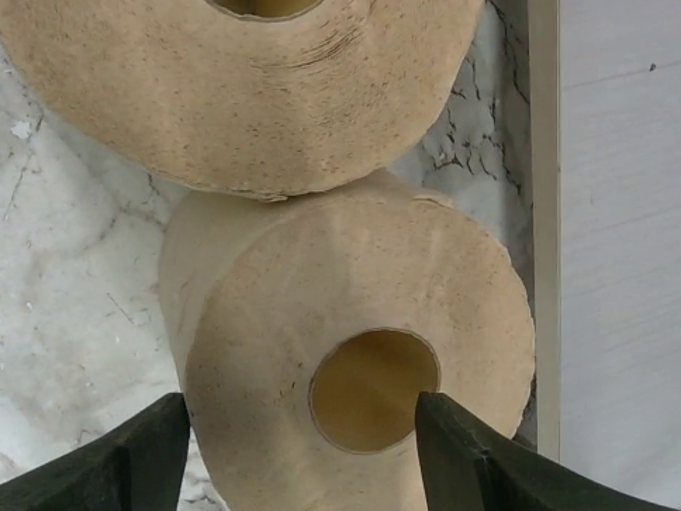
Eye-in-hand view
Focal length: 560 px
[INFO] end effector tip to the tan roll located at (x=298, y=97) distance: 7.5 centimeters
